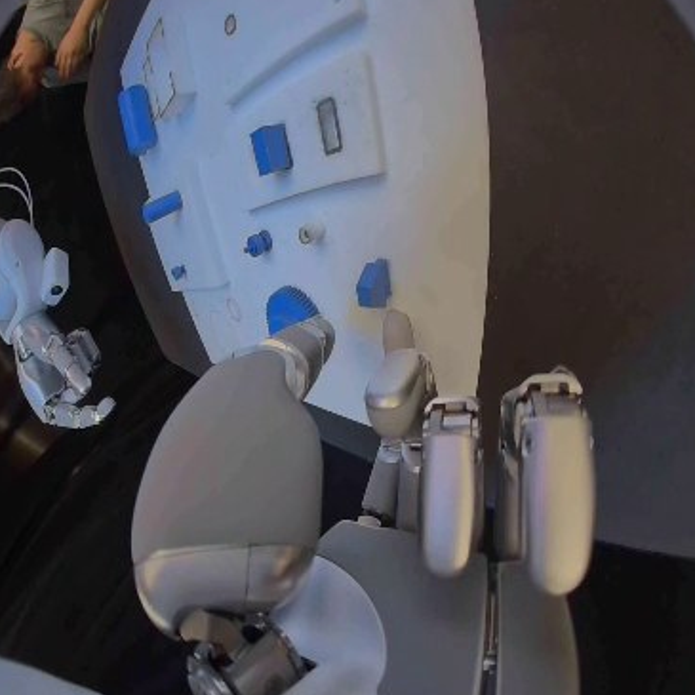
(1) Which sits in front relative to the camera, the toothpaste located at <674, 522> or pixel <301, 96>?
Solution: I can't tell, because I don't see any toothpaste.
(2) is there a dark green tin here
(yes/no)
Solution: no
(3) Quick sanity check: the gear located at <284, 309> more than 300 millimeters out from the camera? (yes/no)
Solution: no
